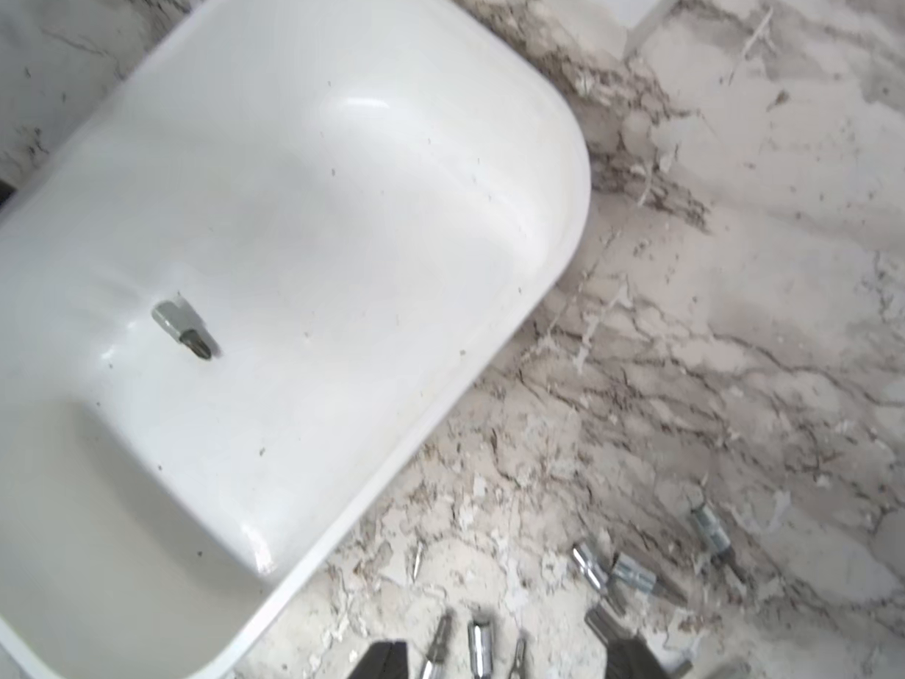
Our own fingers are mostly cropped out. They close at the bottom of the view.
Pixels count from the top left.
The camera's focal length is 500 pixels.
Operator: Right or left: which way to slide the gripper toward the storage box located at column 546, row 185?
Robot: right
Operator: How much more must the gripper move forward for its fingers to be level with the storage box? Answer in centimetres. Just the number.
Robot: 15.5
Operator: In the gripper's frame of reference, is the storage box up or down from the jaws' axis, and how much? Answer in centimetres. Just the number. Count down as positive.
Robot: -6.8
